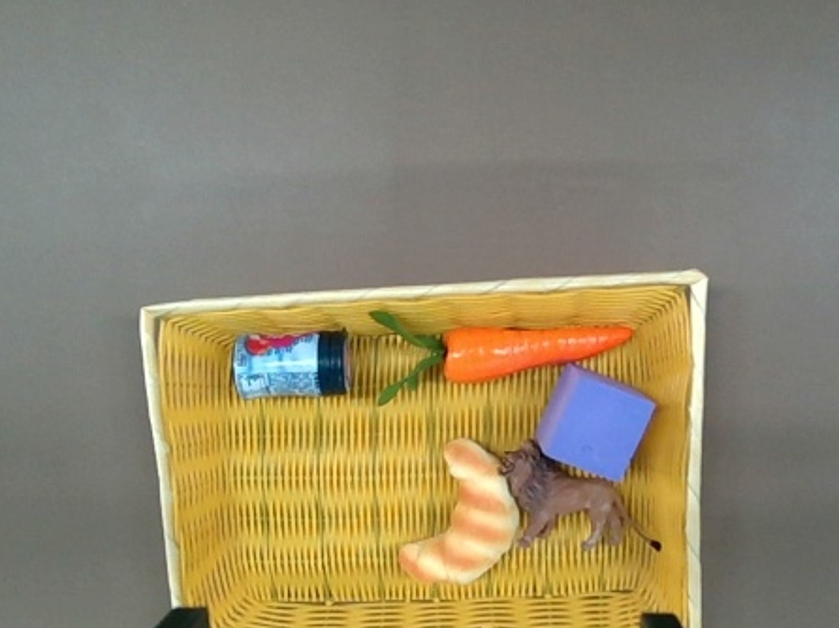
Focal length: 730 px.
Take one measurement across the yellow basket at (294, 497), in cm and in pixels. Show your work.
Real size ≈ 38.2 cm
Opposite edges: (162, 502), (698, 471)
Size in the image = sqrt((698 - 162)^2 + (502 - 471)^2) = 537 px
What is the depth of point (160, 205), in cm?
55.4
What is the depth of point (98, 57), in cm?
54.0
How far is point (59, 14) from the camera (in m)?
0.537
